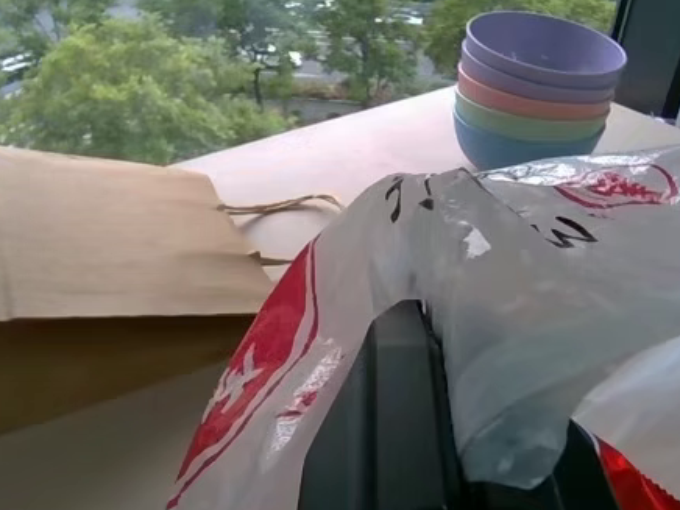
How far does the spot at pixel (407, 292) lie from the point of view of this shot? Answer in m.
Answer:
About 0.095 m.
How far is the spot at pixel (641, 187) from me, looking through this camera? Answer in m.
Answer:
About 0.119 m.
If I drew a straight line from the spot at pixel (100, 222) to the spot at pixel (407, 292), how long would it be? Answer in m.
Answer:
About 0.256 m.
